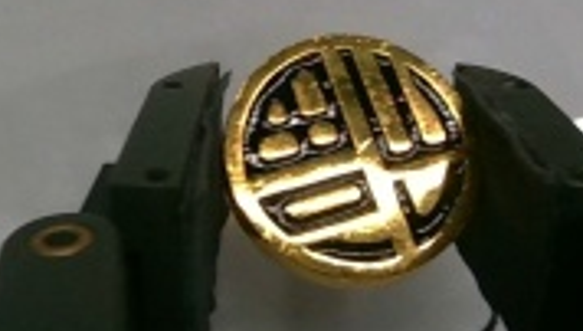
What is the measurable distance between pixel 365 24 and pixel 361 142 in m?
0.056

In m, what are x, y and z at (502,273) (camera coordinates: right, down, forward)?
(0.025, 0.012, 0.086)

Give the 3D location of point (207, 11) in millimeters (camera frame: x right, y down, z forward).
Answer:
(-17, -31, 139)

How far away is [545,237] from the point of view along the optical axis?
0.247 feet

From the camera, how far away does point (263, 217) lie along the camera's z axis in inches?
3.48

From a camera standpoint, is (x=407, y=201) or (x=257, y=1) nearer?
(x=407, y=201)

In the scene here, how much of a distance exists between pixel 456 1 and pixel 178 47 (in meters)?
0.058

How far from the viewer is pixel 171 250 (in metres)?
0.075

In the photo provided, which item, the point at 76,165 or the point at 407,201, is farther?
the point at 76,165

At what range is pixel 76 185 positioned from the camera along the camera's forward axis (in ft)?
0.412

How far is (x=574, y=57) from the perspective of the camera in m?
0.144

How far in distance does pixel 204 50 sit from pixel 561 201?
0.267ft

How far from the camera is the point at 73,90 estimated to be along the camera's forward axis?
0.131 meters

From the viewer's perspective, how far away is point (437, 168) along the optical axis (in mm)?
91

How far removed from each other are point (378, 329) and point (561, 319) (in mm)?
49

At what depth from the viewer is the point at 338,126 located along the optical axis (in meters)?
0.093

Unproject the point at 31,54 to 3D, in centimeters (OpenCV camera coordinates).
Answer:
(-4.9, -2.1, 13.2)

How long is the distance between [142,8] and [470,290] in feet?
0.265

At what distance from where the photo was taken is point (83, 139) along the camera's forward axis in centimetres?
12.8

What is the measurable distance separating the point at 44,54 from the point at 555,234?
0.098m
